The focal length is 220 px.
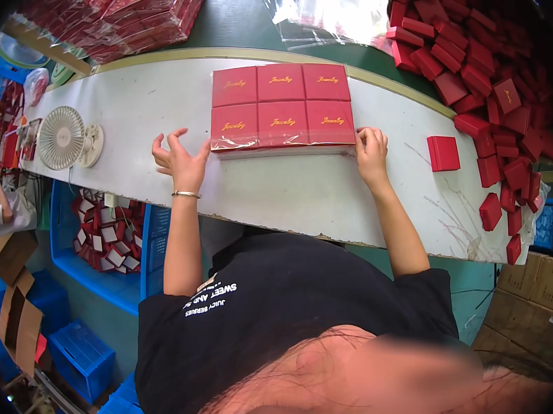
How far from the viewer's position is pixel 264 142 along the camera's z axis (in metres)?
0.379

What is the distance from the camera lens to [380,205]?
1.263 ft

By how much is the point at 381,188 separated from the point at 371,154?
0.067 metres

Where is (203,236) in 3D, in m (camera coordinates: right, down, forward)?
(-0.227, 0.091, 0.640)

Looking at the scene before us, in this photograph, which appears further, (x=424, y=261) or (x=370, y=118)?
(x=370, y=118)

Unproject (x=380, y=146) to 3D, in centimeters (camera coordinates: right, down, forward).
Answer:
(20.4, -12.0, 37.6)

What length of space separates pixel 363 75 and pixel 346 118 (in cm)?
20.5

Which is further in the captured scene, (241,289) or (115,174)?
(115,174)

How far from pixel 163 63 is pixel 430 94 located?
761 mm

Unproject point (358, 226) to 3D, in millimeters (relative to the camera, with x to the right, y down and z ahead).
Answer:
(184, 44, 457)

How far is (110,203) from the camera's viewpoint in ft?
1.619

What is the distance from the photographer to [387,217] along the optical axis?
37.5cm

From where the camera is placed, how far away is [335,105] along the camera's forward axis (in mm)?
374

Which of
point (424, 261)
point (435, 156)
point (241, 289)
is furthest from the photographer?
point (435, 156)

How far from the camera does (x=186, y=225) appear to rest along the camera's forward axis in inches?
14.18

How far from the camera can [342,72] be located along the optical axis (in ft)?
1.222

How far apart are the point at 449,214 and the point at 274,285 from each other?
52.5 cm

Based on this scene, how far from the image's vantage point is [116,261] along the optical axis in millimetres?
887

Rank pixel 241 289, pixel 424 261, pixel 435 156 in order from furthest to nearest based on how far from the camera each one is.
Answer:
pixel 435 156
pixel 424 261
pixel 241 289

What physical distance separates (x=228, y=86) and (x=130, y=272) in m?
1.172

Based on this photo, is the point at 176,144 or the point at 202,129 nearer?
the point at 176,144

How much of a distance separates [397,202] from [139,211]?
110.8 centimetres

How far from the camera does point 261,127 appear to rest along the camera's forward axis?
0.377 metres
